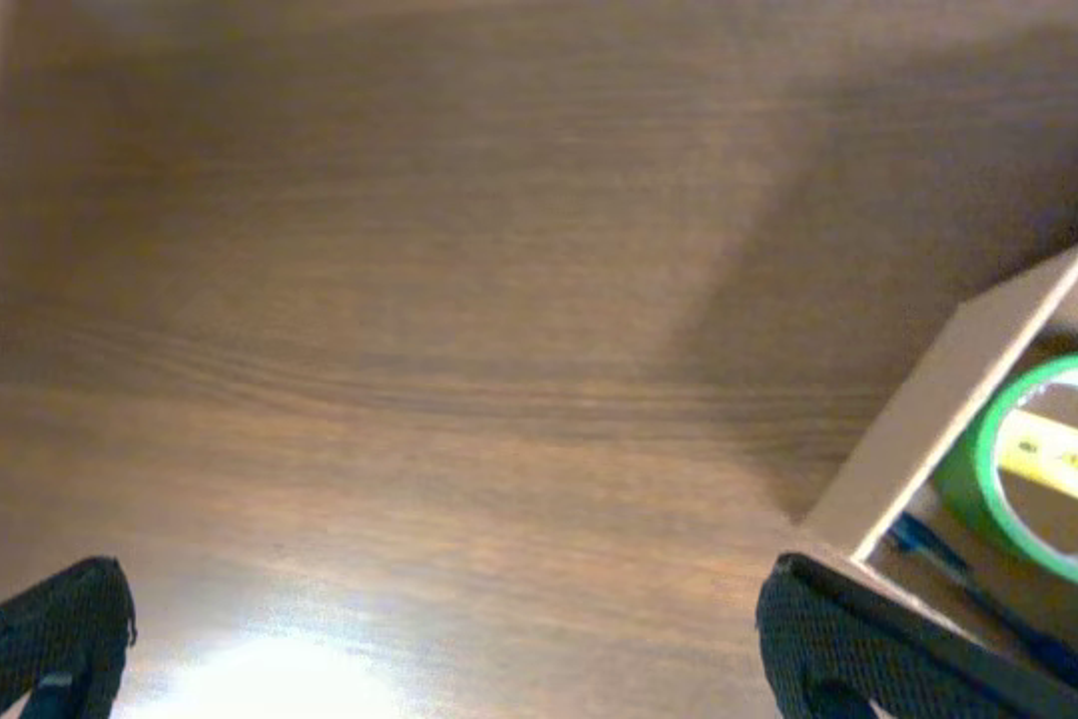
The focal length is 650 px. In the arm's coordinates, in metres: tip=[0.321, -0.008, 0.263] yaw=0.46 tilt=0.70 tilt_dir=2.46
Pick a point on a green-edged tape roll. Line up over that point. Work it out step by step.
Green-edged tape roll: pixel (967, 478)
Spot straight below the gripper: (622, 507)
Gap right in the picture ≈ 0.146 m
Gap up in the picture ≈ 0.017 m
Picture right, in the arm's axes = (cos(yaw), sin(yaw)) = (cos(0.46), sin(0.46)) = (0.896, 0.444)
Picture up, in the arm's axes = (-sin(yaw), cos(yaw)) = (-0.444, 0.896)
Move = gap right · picture right + gap up · picture up = 0.146 · (0.896, 0.444) + 0.017 · (-0.444, 0.896) = (0.123, 0.080) m
Goal = tip + move = (0.321, -0.008) + (0.123, 0.080) = (0.444, 0.072) m
Length of the move = √(0.123² + 0.080²) = 0.147 m
Lined up already (within 0.02 m)? 0.147 ≥ 0.02, so no
